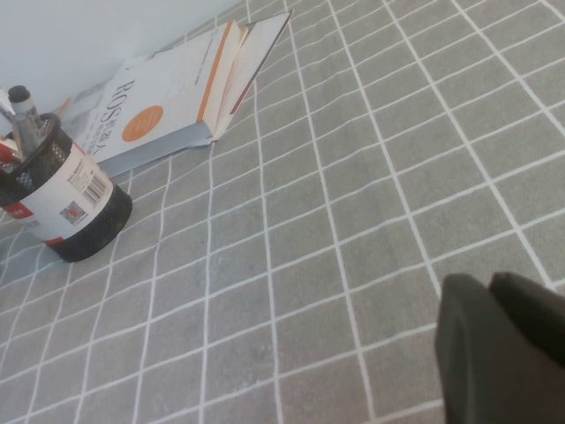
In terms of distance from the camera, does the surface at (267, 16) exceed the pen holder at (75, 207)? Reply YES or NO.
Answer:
YES
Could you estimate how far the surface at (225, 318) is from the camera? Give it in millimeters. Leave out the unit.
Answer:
337
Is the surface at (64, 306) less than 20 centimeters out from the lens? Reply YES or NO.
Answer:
NO
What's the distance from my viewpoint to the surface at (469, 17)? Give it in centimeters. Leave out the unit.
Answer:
42.1
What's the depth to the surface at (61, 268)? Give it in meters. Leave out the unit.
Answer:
0.478
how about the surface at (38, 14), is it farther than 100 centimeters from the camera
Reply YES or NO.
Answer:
NO
